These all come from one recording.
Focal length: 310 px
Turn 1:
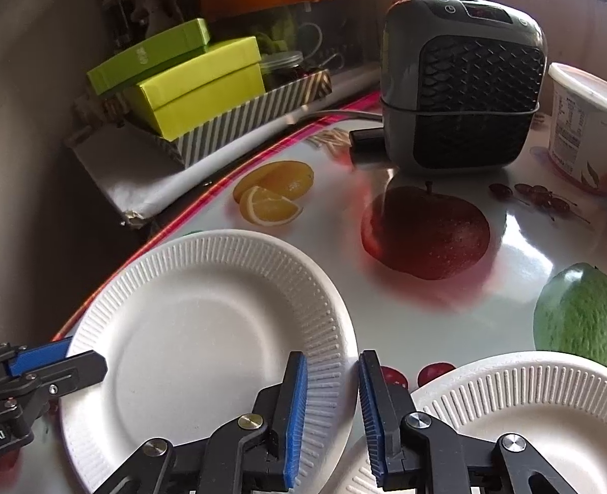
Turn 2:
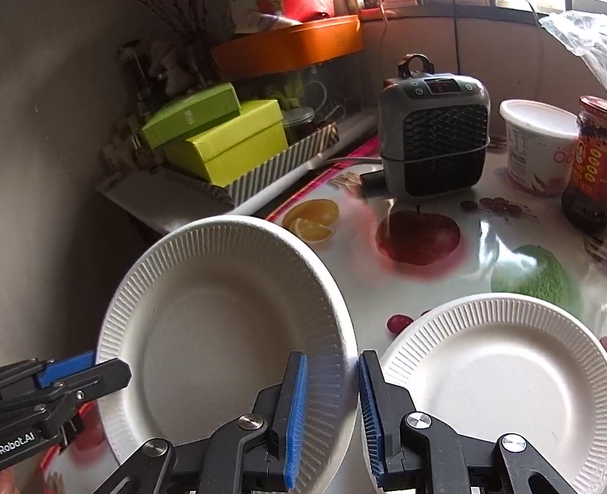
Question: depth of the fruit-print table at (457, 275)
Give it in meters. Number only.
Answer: 0.24

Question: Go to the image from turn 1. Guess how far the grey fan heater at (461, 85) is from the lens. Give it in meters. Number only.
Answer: 0.15

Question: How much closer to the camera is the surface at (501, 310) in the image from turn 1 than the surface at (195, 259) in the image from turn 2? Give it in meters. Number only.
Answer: 0.05

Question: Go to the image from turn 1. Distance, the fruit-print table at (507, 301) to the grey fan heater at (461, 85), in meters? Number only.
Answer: 0.13

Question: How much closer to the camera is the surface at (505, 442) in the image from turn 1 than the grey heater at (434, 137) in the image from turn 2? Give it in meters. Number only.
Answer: 0.21

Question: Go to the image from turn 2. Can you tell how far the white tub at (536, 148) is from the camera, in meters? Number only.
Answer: 0.26

